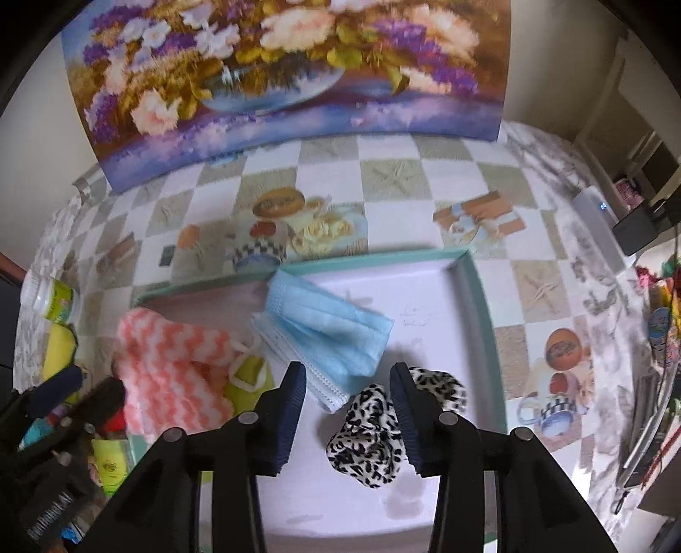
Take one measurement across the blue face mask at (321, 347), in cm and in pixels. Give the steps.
True size ≈ 9.1 cm
Edges: (253, 316), (375, 372)
Size in pixels = √((375 − 253)² + (372 − 316)²) = 134 px
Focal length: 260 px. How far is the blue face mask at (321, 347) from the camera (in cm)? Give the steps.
Depth = focal length × true size / size in pixels = 260 × 9.1 / 134 = 17.7 cm
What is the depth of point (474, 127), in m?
0.245
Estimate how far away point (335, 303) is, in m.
0.174
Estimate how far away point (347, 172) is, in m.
0.247
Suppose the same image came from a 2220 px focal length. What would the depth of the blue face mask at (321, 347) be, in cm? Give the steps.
Depth = focal length × true size / size in pixels = 2220 × 9.1 / 134 = 150.8 cm
